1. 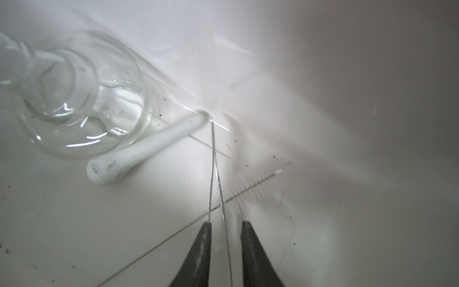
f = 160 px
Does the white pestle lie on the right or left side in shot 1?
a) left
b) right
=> a
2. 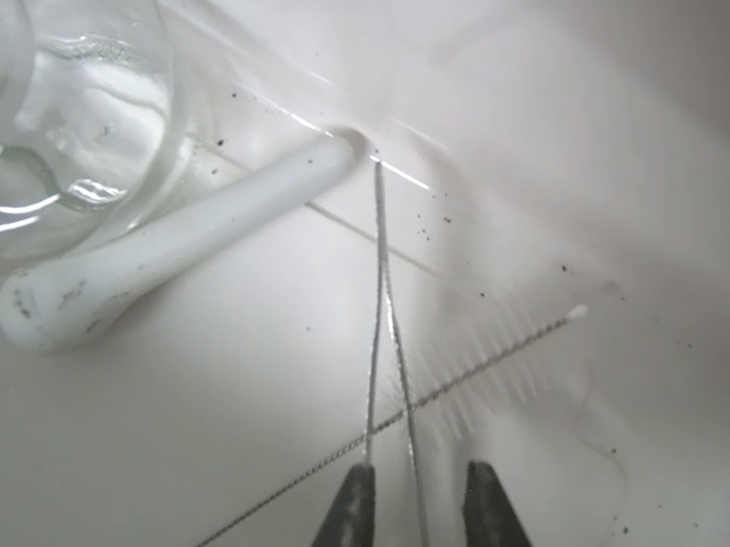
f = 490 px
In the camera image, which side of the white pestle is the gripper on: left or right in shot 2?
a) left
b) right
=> b
